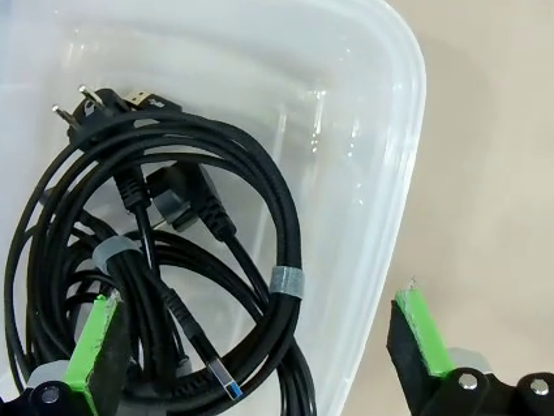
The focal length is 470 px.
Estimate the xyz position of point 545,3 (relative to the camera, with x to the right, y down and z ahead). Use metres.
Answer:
(0.183, -0.135, 0.262)

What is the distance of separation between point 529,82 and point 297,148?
0.162 metres

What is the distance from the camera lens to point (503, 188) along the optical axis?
0.950 feet

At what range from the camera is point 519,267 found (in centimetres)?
30.2

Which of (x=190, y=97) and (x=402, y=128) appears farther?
(x=190, y=97)

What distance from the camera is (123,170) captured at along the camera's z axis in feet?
0.713

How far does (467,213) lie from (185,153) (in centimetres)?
18.5

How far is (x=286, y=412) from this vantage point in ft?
0.633

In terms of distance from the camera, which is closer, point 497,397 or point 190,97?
point 497,397

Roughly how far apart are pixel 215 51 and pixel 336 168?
96mm

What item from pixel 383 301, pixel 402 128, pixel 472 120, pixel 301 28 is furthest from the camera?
pixel 383 301

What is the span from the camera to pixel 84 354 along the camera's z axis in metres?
0.107

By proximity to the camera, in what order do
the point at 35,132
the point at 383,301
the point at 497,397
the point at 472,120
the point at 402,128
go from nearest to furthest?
the point at 497,397
the point at 402,128
the point at 35,132
the point at 472,120
the point at 383,301

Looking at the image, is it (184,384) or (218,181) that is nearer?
(184,384)

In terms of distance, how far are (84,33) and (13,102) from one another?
0.189 ft

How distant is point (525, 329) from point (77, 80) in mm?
354

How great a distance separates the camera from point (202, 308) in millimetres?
298

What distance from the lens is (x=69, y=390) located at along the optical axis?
0.092 m

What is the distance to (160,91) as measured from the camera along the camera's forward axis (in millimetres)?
266

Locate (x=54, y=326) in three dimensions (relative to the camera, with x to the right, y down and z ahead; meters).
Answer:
(-0.102, 0.056, 0.197)

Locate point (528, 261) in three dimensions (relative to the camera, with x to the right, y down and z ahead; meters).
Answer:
(0.178, 0.039, 0.302)

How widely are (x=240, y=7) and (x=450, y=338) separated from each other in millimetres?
258

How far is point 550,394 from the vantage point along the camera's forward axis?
8.6cm
